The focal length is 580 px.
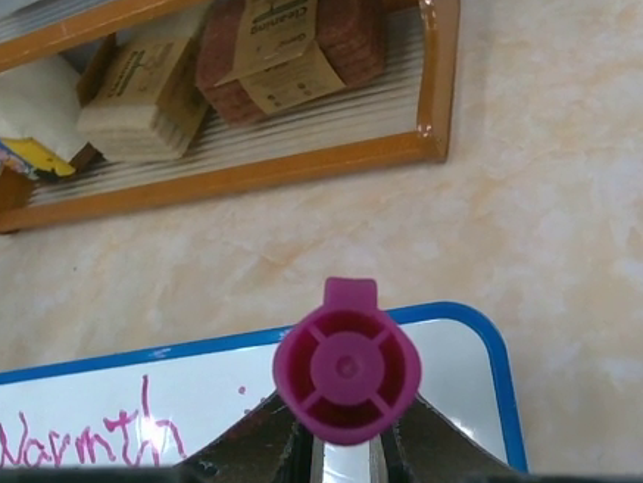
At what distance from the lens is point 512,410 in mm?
186

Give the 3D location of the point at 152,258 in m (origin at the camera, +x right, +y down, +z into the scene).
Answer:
(-0.145, 0.015, 0.511)

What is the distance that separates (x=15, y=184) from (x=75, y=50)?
0.159 m

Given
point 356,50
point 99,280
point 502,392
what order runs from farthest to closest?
1. point 99,280
2. point 356,50
3. point 502,392

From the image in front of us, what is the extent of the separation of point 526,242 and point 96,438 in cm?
25.9

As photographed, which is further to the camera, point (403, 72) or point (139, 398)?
point (403, 72)

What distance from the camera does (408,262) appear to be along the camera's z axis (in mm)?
382

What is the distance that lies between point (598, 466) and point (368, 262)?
0.193 m

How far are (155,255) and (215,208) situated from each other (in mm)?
67

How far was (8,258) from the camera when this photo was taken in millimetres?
623

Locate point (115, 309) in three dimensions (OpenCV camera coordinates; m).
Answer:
(-0.174, 0.059, 0.499)

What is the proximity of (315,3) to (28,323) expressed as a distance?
38.2 centimetres

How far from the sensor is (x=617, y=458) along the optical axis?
0.263m

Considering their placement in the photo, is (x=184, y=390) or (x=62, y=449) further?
(x=62, y=449)

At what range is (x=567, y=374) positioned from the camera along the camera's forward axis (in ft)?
0.968

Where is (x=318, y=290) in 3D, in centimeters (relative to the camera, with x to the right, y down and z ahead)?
(-0.1, 3.5, 40.5)

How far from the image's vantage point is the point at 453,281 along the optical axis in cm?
35.8

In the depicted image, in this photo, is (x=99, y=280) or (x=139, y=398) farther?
(x=99, y=280)

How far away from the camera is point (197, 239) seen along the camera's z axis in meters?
0.496

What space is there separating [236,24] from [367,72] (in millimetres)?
123

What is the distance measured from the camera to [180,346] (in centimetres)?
24.0

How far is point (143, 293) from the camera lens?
493 millimetres

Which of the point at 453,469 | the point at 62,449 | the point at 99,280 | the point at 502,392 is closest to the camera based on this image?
the point at 453,469
